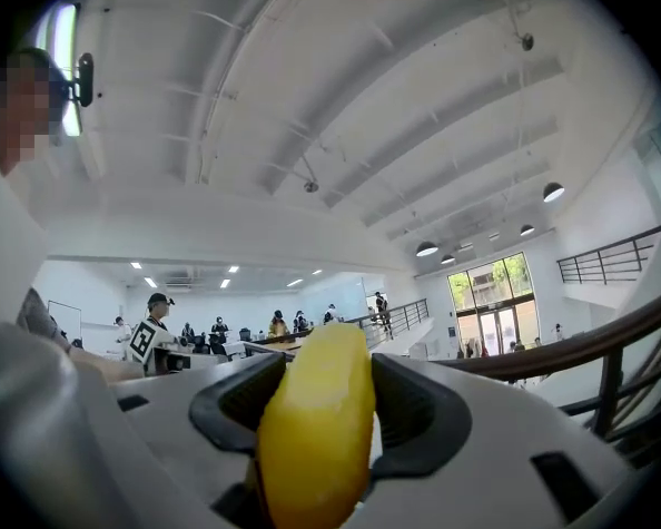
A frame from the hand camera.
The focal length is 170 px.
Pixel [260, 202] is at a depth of 2.817m.
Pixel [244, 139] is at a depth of 1.880m.
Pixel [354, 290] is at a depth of 5.783m.
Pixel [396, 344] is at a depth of 4.305m.
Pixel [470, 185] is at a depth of 3.409m.
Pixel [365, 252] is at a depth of 4.542m.
